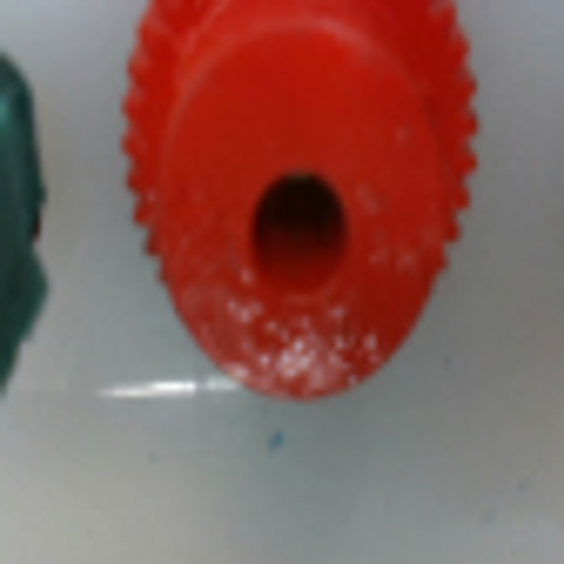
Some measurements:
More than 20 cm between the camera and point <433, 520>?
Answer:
Yes
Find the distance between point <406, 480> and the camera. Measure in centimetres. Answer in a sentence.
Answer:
It's 27.8 cm away.
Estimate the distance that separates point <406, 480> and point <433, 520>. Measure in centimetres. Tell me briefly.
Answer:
4.0 cm or so.
